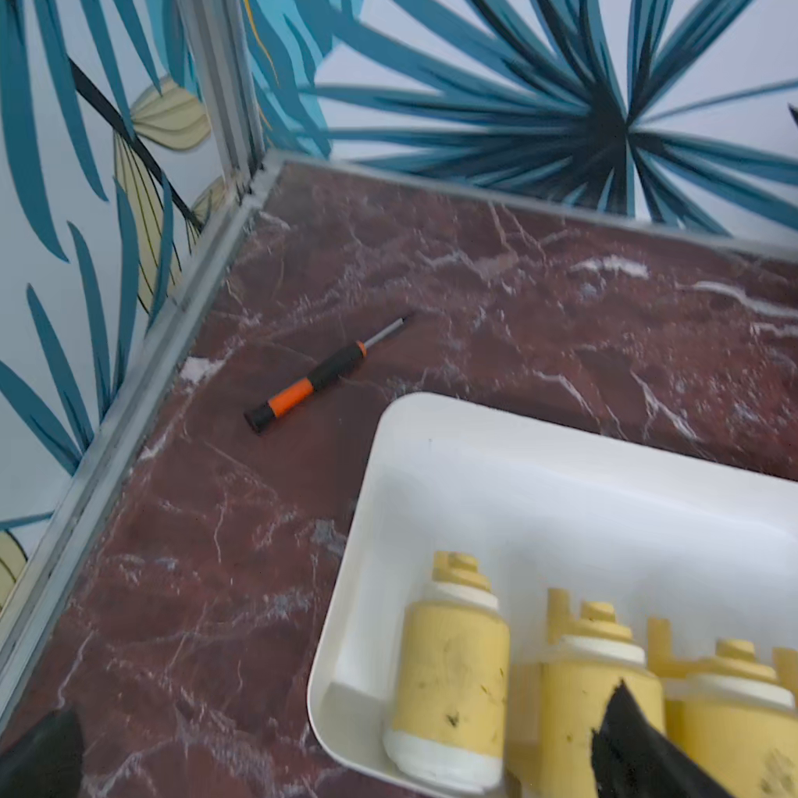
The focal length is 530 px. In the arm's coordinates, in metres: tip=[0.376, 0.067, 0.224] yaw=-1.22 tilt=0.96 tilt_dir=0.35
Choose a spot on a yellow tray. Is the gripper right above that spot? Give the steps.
Yellow tray: at (346, 709)
Where the gripper would land: (334, 728)
Error right in the image ≈ 0.006 m
Error up in the image ≈ 0.008 m
Image right, in the arm's axes = (cos(yaw), sin(yaw)) = (cos(-1.22), sin(-1.22)) = (0.344, -0.939)
Image up, in the arm's axes = (-sin(yaw), cos(yaw)) = (0.939, 0.344)
Move = error right * image right + error up * image up = 0.006 * (0.344, -0.939) + 0.008 * (0.939, 0.344) = (0.010, -0.003) m
New position = tip + move = (0.376, 0.067) + (0.010, -0.003) = (0.386, 0.064) m
Distance to move = sqrt(0.010^2 + (-0.003)^2) = 0.010 m
Lined up (within 0.02 m)? 0.010 < 0.02, so yes
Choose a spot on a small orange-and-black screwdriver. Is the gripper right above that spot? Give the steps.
Small orange-and-black screwdriver: at (318, 379)
Where the gripper would land: (334, 728)
Error right in the image ≈ -0.011 m
Error up in the image ≈ 0.198 m
Image right, in the arm's axes = (cos(yaw), sin(yaw)) = (cos(-1.22), sin(-1.22)) = (0.344, -0.939)
Image up, in the arm's axes = (-sin(yaw), cos(yaw)) = (0.939, 0.344)
Move = error right * image right + error up * image up = -0.011 * (0.344, -0.939) + 0.198 * (0.939, 0.344) = (0.182, 0.078) m
New position = tip + move = (0.376, 0.067) + (0.182, 0.078) = (0.558, 0.145) m
Distance to move = sqrt(0.182^2 + 0.078^2) = 0.198 m
Lined up (within 0.02 m)? 0.198 >= 0.02, so no
